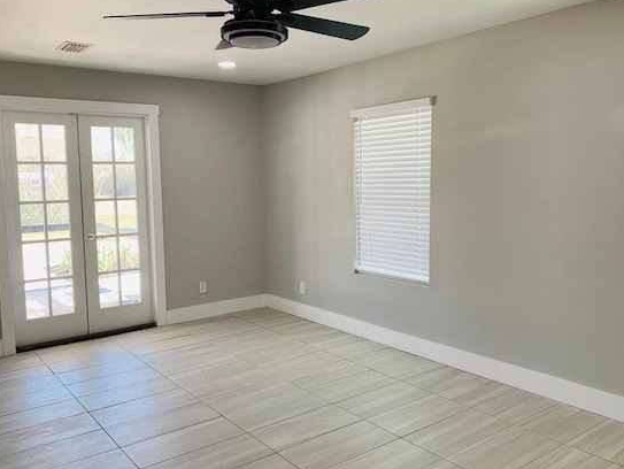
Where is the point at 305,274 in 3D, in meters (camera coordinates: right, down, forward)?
(-0.07, 0.43, 5.77)

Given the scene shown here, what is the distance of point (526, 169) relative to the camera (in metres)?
3.59

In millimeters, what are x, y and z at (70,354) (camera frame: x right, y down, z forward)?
(-2154, 1073, 4772)

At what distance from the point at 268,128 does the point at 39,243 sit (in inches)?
105

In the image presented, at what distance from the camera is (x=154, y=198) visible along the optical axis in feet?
18.0

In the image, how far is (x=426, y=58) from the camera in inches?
166

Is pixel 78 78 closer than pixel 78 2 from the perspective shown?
No

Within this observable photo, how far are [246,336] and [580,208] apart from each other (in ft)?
10.6

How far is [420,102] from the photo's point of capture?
4.25m

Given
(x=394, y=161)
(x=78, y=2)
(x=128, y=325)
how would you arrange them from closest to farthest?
(x=78, y=2) < (x=394, y=161) < (x=128, y=325)

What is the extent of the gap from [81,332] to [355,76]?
12.0 feet

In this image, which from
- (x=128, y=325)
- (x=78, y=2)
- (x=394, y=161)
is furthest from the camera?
(x=128, y=325)

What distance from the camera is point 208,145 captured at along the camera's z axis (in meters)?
5.82

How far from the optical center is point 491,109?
12.4 feet

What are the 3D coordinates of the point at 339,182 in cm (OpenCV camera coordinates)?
(28, -52, 520)

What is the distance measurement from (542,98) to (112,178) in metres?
4.01

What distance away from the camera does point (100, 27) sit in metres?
3.60

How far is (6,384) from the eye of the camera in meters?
4.08

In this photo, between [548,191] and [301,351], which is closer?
[548,191]

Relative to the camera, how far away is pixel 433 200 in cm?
425

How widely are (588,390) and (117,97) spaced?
477 centimetres

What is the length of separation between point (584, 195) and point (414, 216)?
1.47 meters

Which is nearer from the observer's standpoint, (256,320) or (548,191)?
(548,191)
